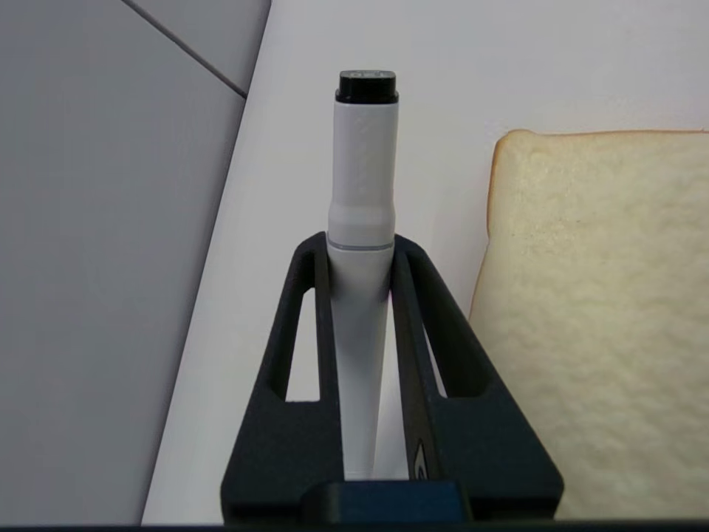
Give me the range from the camera to the bread at column 636, row 318.
A: 0.097 m B: 0.139 m
B
farther from camera: the marker at column 361, row 215 or pixel column 177, row 216?
A: the marker at column 361, row 215 B: pixel column 177, row 216
B
Based on this photo, what's the distance between the bread at column 636, row 318 and the marker at column 361, row 215?
A: 0.088 m B: 0.192 m
A
Please report how much more distance separates the camera from pixel column 190, row 165 than from pixel column 642, row 118.
A: 0.046 m B: 0.199 m C: 0.096 m D: 0.022 m
C
Give me the range from the camera to pixel column 500, row 205.
A: 0.249 m B: 0.377 m C: 0.164 m D: 0.108 m
C
How far are pixel column 500, row 205 and pixel column 177, row 216 from each other?
A: 0.088 m B: 0.368 m C: 0.752 m D: 0.180 m
D
How far apart, point to point, are pixel column 190, row 165 and pixel column 642, row 118?
A: 0.218 m B: 0.809 m C: 0.523 m D: 0.338 m
A
How far away does pixel column 478, row 199 sit from the point where this was shot?
A: 0.199 m B: 0.139 m
A
